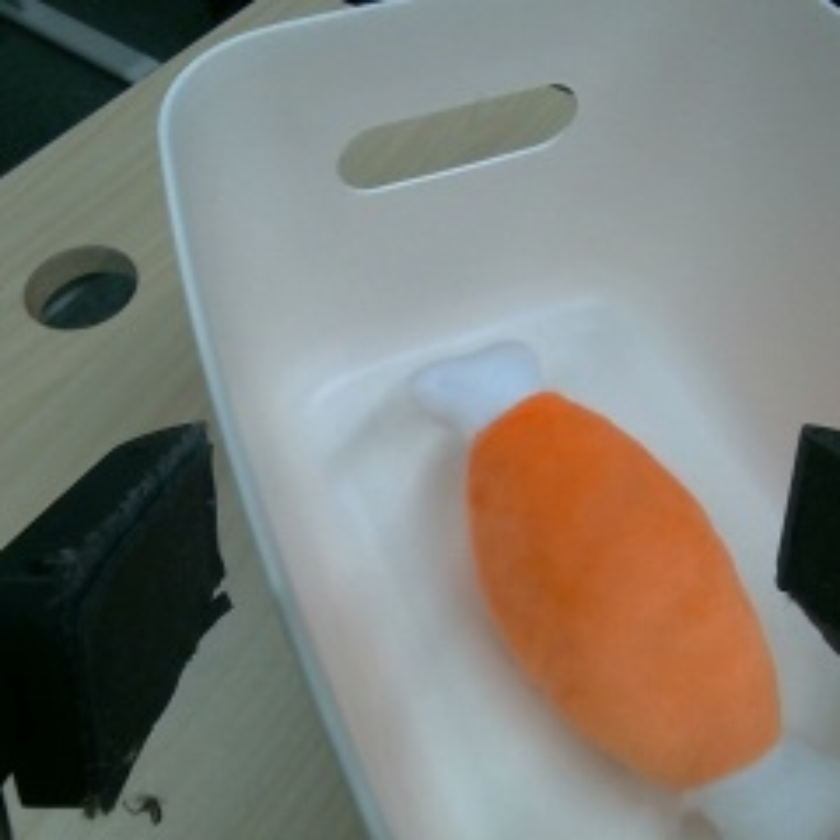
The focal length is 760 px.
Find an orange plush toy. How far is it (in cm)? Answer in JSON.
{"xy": [617, 600], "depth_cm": 20.7}
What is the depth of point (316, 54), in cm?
20.2
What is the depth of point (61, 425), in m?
0.299
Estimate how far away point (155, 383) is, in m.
0.311
